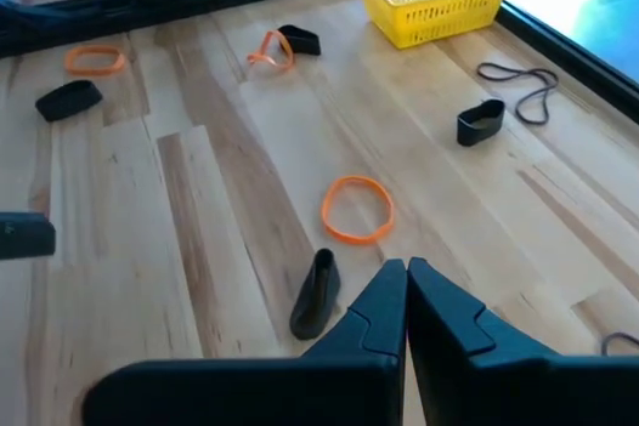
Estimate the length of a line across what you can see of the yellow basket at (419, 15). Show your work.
True size: about 14.0 cm
Edge pixels: (372, 18), (492, 18)
Apparent size = 492 - 372 = 120 px
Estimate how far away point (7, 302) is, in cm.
26.1
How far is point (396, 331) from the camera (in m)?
0.065
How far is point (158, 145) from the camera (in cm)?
35.4
